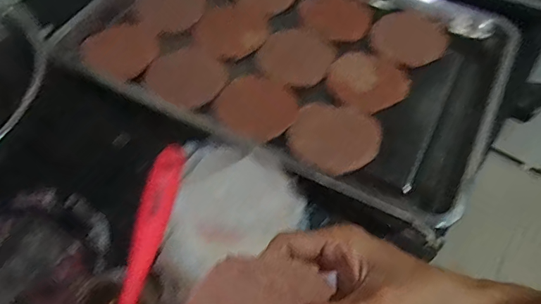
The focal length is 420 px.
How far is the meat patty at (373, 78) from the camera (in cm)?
59.5
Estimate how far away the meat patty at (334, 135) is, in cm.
53.7
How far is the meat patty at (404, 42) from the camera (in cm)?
63.8
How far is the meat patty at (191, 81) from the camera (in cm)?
61.0
